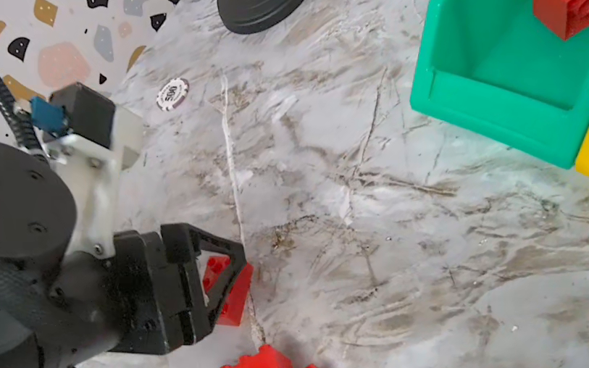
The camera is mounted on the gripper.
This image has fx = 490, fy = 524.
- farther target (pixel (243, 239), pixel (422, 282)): Pixel (243, 239).
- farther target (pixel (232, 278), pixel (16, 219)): Pixel (232, 278).
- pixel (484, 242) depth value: 32.1 cm.
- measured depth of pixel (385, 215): 36.3 cm.
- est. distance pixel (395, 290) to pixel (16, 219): 23.5 cm.
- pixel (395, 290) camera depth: 32.7 cm.
